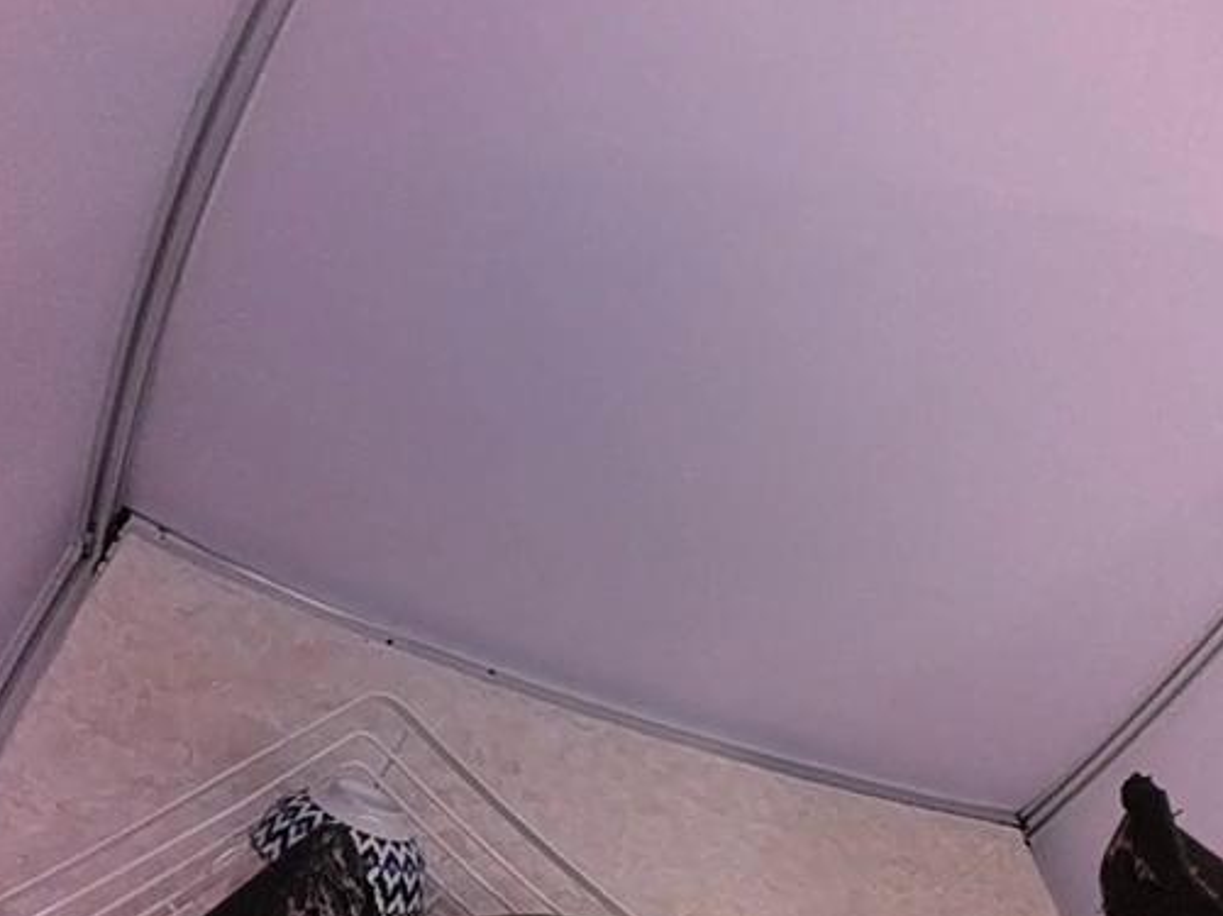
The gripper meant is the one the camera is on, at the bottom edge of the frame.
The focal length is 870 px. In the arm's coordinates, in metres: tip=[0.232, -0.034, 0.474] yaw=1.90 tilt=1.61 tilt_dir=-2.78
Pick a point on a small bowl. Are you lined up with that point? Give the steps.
Small bowl: pixel (347, 799)
Spot straight below the gripper: below the picture
Offset right in the picture ≈ -0.035 m
Offset up in the picture ≈ 0.260 m
Picture right, in the arm's axes = (cos(yaw), sin(yaw)) = (cos(1.90), sin(1.90)) = (-0.323, 0.946)
Picture up, in the arm's axes = (-sin(yaw), cos(yaw)) = (-0.946, -0.323)
Move = offset right × picture right + offset up × picture up = -0.035 × (-0.323, 0.946) + 0.260 × (-0.946, -0.323) = (-0.235, -0.117) m
Target = tip + move = (0.232, -0.034) + (-0.235, -0.117) = (-0.003, -0.151) m
Distance to move = √((-0.235)² + (-0.117)²) = 0.263 m
Lined up (within 0.02 m)? 0.263 ≥ 0.02, so no
